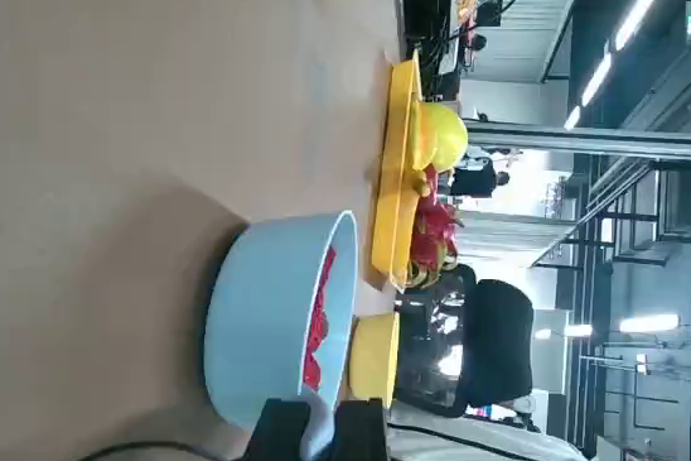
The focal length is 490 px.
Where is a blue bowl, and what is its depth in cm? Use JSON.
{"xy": [260, 308], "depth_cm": 18.5}
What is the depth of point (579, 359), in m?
6.565
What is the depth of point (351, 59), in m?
0.434
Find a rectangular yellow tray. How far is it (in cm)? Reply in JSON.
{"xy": [397, 200], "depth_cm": 64.0}
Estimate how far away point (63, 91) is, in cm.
12.4
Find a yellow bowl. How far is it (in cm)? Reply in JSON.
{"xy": [375, 340], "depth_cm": 55.9}
